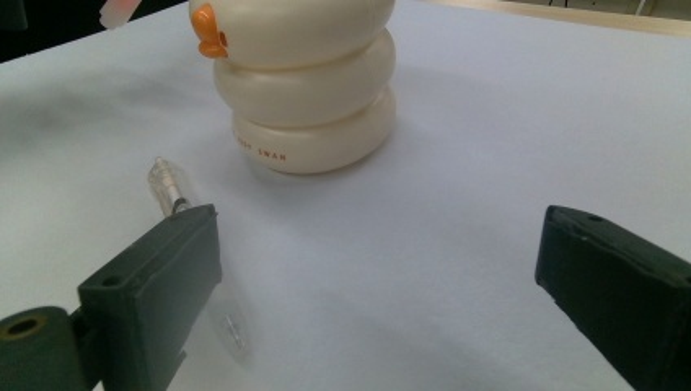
1. I want to know how far pixel (124, 74) is from pixel (237, 72). Measure in m.
approximately 0.255 m
2. Is pixel (124, 74) or pixel (207, 320) the nearer one?
pixel (207, 320)
3. Estimate the camera's range to pixel (105, 149). Measure in m.
approximately 0.254 m
4. Of pixel (673, 23) and pixel (184, 367), which is a longer way from the camera?
pixel (673, 23)
